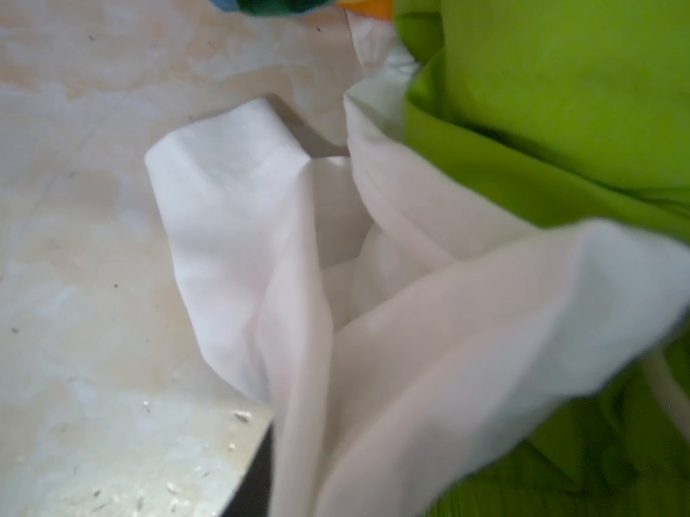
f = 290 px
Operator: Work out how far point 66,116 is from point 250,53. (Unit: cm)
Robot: 8.4 cm
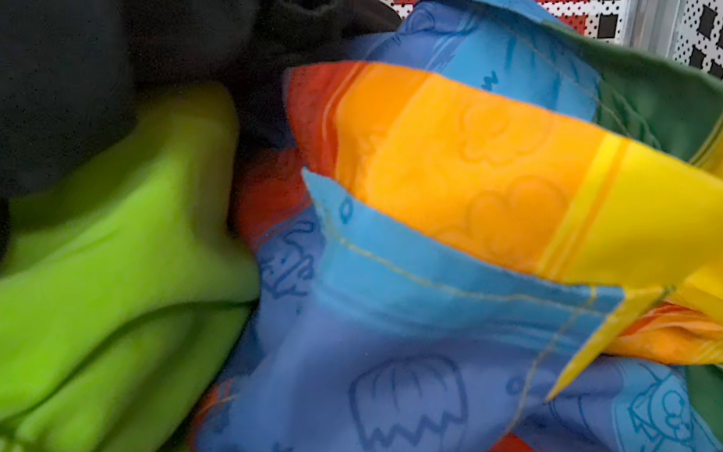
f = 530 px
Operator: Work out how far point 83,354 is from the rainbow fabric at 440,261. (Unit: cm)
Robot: 6.6 cm
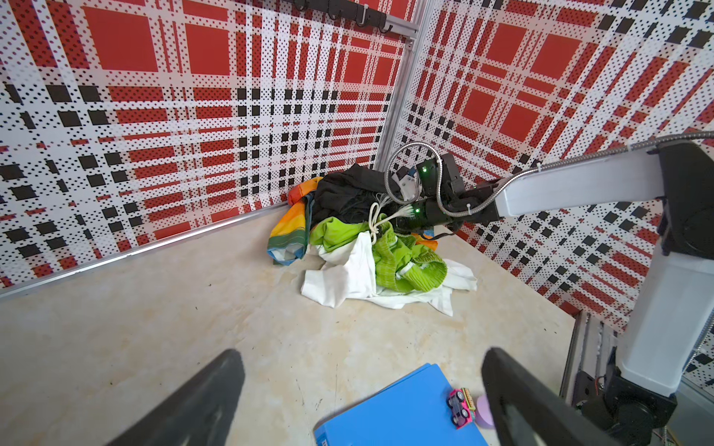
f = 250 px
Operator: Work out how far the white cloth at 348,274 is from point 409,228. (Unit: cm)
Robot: 16.2 cm
